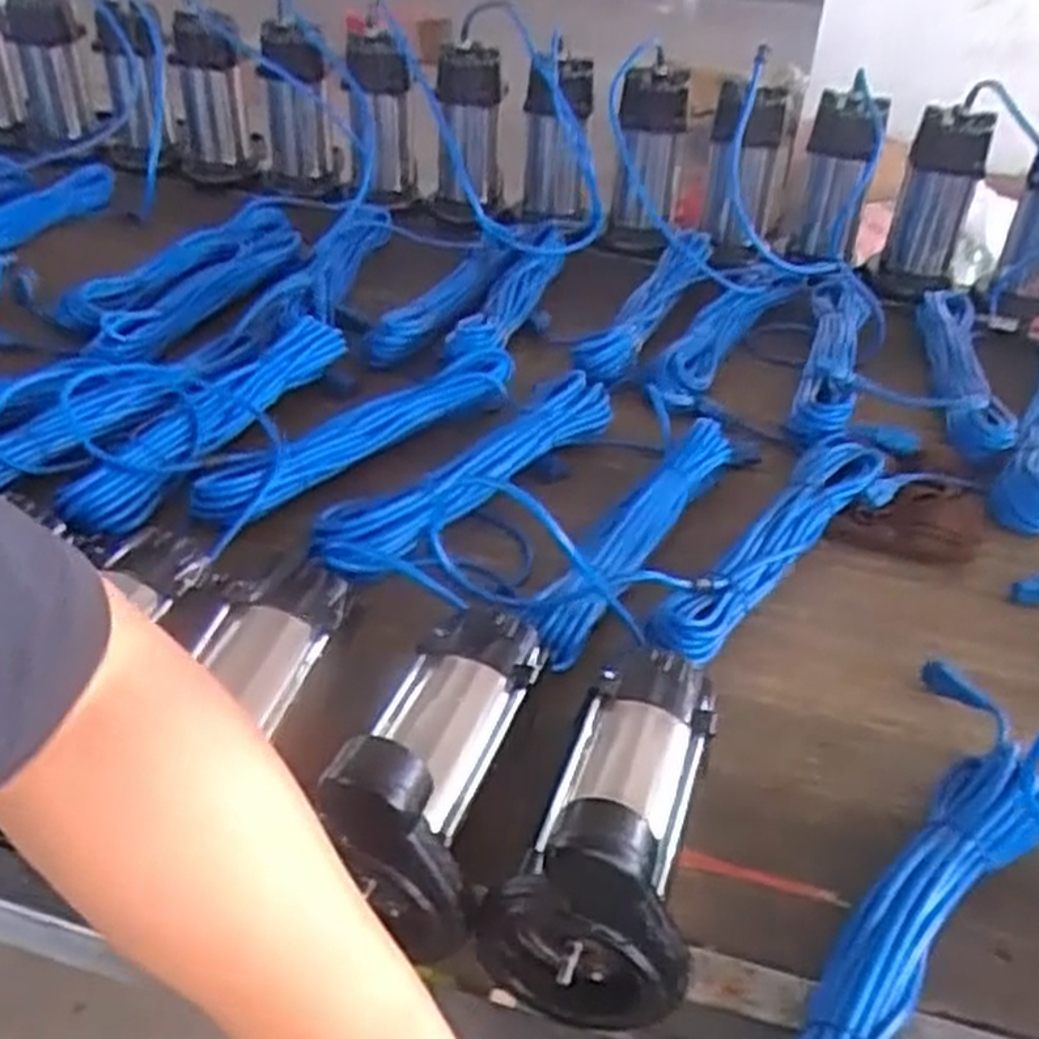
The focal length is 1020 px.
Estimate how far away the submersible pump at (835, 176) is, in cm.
134.4
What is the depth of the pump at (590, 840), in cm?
64.3
